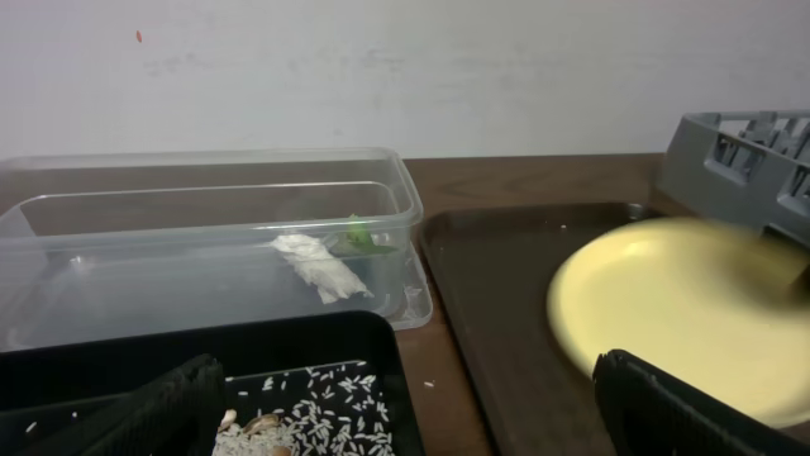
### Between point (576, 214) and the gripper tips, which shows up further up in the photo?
In the photo, point (576, 214) appears further up.

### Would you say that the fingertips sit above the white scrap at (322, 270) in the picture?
No.

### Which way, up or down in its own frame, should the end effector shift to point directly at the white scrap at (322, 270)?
Shift down.

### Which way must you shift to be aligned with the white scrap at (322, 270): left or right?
Confirmed: left.

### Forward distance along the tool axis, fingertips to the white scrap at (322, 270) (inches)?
7.0 in in the pointing direction.

